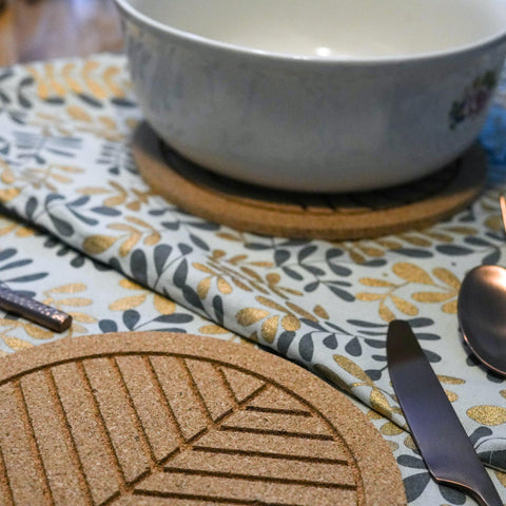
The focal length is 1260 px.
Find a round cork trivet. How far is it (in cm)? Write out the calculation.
Location: (307, 205)
Opposite edges: (142, 176), (465, 205)
Size in the image = √((465 − 142)² + (205 − 176)²) = 324 px
Physical size ≈ 17.5 cm
Distance from the camera = focal length × physical size ÷ size in the image = 1260 × 17.5 ÷ 324 = 68.1 cm
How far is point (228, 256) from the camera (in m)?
0.65
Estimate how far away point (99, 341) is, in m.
0.57
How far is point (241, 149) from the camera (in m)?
0.65
